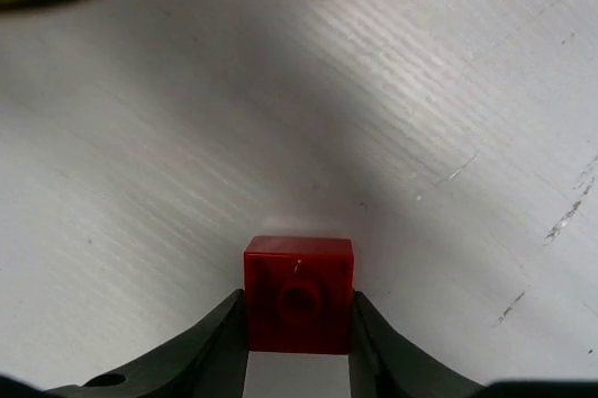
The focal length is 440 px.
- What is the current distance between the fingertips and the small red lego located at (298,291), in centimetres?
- About 1.8 centimetres.
